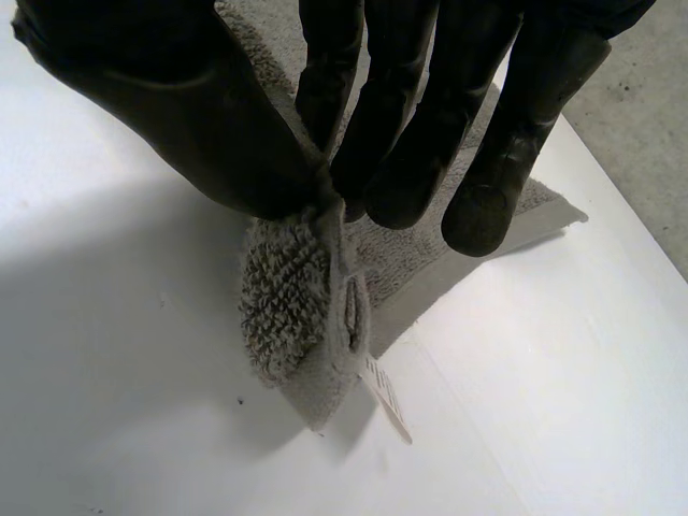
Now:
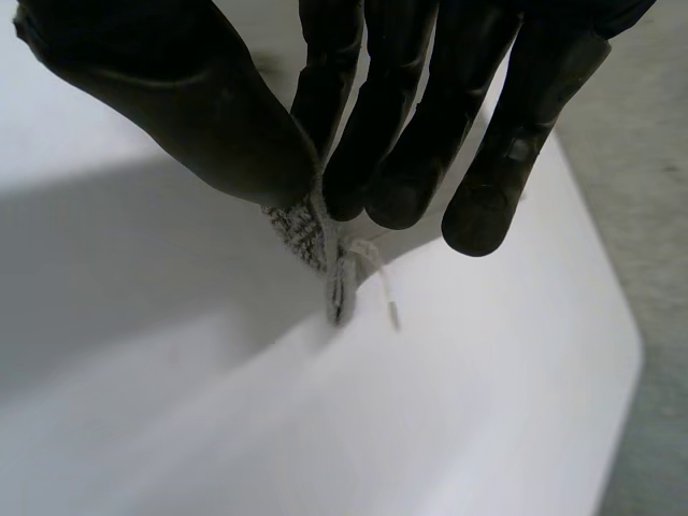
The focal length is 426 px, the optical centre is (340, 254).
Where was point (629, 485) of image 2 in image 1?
out of view
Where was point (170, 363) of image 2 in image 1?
[380, 473]
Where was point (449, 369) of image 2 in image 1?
[619, 443]
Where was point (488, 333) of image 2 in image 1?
[637, 397]
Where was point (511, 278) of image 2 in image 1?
[633, 333]
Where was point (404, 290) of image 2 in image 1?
[554, 358]
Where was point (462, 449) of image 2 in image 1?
out of view
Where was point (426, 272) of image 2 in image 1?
[566, 336]
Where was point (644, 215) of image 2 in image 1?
out of view
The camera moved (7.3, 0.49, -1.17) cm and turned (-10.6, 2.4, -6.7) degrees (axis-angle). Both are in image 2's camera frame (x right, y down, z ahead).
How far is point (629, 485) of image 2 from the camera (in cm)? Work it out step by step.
Match in image 1: out of view, so can't triangulate
Estimated depth ≈ 70.3 cm
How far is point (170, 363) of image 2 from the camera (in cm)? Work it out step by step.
Match in image 1: (380, 473)
Lens distortion: small
Without the rotation = (380, 473) rotated by (10.6, -2.4, 6.7) degrees = (340, 383)
Disparity in x = 340 - 170 = 170 px
Pixels from centre = 340 - 340 = 0 px
Depth = (focal length · move right - pixels from centre · move ahead) / disparity = (426 · 7.3 - 0 · (-1.17)) / 170 = (3109.8 - 0) / 170 = 3109.8 / 170 = 18.3 cm
